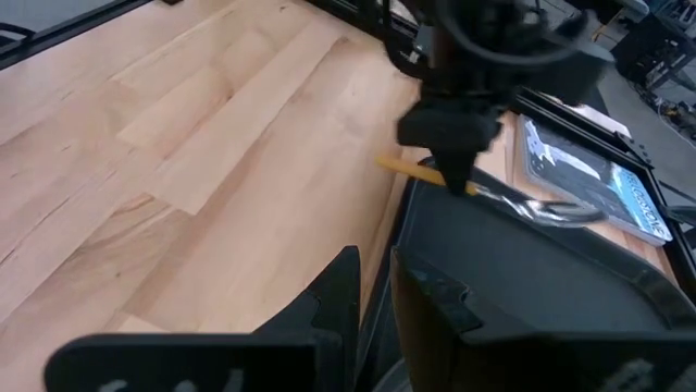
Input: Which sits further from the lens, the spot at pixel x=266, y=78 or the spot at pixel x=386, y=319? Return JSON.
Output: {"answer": "spot at pixel x=266, y=78"}
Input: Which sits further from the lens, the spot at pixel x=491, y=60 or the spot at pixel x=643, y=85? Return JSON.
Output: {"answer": "spot at pixel x=643, y=85"}
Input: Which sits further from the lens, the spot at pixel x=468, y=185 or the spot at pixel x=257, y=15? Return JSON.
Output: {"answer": "spot at pixel x=257, y=15"}
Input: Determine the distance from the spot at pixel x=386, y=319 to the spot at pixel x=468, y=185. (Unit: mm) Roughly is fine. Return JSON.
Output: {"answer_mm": 134}
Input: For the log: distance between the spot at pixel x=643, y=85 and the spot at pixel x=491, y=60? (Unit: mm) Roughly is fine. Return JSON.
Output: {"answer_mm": 4906}
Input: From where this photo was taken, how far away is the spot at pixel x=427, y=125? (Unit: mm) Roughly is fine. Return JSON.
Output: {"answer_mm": 214}
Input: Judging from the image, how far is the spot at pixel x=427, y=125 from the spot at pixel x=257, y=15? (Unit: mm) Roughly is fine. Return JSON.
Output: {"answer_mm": 362}
